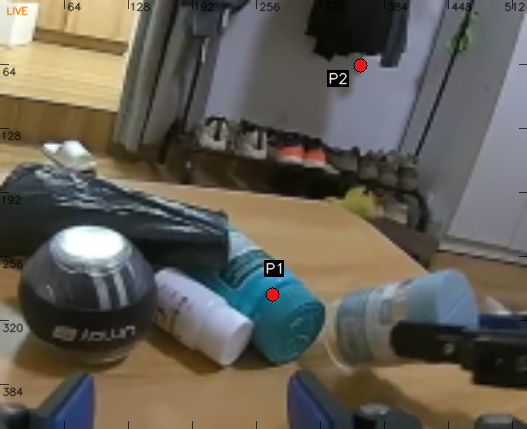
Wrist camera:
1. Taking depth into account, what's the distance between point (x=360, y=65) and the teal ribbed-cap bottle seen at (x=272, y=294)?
212 cm
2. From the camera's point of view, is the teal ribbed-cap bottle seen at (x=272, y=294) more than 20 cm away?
yes
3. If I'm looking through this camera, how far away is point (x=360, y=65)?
229 cm
